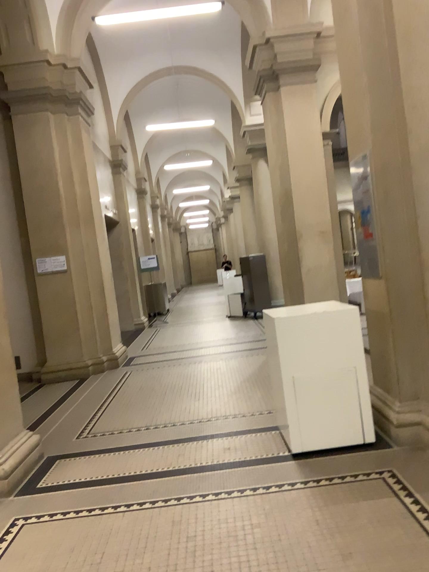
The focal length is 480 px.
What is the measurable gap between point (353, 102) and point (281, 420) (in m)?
2.49

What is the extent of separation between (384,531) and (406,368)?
1278 millimetres

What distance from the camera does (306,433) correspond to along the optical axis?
3363mm

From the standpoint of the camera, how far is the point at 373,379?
3.69m

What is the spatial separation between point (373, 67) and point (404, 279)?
1.48m

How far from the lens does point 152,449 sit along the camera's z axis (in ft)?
12.5

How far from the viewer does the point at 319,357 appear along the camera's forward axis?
3350mm

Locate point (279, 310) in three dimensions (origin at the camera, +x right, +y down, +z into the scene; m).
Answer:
(0.47, 0.19, 3.46)

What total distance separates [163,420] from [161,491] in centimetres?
139

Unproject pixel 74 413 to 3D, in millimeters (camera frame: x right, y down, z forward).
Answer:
(-1461, 1331, 4906)

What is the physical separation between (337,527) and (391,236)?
1.93 meters

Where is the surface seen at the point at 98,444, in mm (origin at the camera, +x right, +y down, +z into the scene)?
(-992, 1359, 4031)

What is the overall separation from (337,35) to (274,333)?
2.38m

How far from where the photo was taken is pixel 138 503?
295 centimetres

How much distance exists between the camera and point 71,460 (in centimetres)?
376

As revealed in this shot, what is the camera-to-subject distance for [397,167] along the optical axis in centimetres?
327

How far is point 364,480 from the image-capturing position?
2877 millimetres

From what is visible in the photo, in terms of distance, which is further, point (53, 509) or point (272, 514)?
point (53, 509)

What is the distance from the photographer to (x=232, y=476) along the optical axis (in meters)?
3.16
